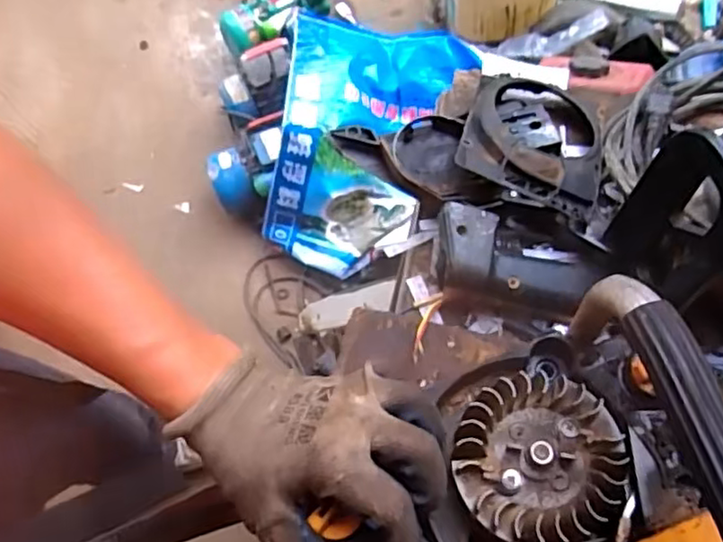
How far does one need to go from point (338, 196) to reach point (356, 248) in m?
0.111

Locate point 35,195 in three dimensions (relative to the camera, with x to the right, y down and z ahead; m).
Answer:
(-0.163, -0.038, 0.337)

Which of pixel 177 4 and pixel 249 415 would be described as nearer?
pixel 249 415

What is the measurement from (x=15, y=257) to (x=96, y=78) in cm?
152.7

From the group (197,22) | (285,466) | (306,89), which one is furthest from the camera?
(197,22)

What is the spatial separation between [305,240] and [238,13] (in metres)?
0.577

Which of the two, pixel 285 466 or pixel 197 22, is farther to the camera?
pixel 197 22

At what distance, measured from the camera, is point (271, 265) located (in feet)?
4.763

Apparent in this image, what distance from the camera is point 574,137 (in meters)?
0.597

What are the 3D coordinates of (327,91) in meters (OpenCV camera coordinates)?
(-0.065, -0.347, 1.280)

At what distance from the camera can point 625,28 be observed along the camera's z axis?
54.66 inches

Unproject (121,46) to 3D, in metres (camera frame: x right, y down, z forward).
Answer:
(-0.613, -0.577, 1.716)

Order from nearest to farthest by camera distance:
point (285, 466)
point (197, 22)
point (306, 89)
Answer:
1. point (285, 466)
2. point (306, 89)
3. point (197, 22)

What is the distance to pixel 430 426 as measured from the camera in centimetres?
34.8

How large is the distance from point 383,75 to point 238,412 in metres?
1.129

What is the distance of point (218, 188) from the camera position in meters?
1.387

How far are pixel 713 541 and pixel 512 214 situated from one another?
12.03 inches

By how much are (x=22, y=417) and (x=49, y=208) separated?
32.4cm

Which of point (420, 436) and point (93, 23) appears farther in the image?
point (93, 23)

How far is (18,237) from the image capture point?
33.0 centimetres

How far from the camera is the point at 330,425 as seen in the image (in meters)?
0.336

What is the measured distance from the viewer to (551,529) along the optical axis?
34.5 cm

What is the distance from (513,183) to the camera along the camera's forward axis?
1.728 ft
